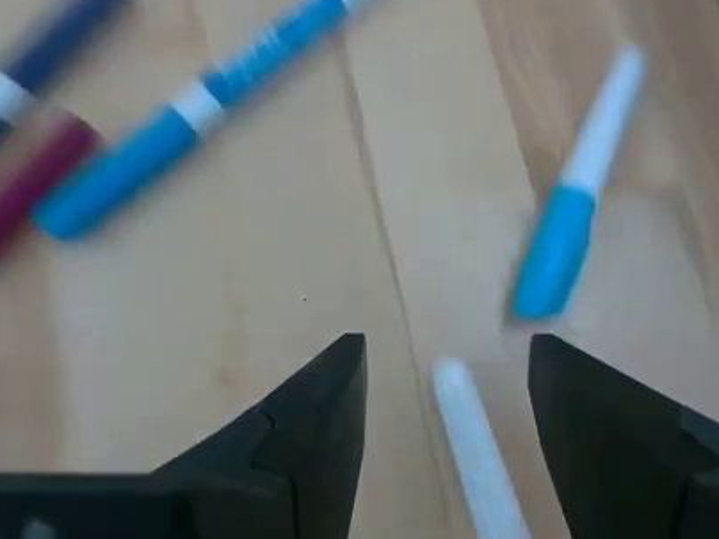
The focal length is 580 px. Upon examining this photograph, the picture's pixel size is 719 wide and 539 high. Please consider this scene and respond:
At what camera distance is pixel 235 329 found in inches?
6.17

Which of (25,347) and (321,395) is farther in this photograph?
(25,347)

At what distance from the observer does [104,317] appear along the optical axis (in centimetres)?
15.9

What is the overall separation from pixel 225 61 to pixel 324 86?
1.24 inches

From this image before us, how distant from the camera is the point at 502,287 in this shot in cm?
15.6

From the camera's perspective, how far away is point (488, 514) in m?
0.139

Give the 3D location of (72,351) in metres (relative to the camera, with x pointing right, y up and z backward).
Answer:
(-0.076, -0.022, -0.158)

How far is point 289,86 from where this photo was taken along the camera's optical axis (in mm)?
173

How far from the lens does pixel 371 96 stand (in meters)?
0.170

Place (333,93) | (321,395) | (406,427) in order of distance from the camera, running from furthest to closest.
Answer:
(333,93) > (406,427) > (321,395)

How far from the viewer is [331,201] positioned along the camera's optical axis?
16.4cm

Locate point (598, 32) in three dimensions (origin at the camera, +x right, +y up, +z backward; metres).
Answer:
(0.074, 0.073, -0.172)

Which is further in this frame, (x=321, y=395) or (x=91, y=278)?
(x=91, y=278)

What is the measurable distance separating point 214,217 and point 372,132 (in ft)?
0.169

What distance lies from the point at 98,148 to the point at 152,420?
80mm

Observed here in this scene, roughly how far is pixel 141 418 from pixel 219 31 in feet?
0.379

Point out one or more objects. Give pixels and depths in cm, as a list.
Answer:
- blue-capped marker [568,217]: 14.7 cm
- white-barrelled marker [479,454]: 14.1 cm

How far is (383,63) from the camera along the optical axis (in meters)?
0.173
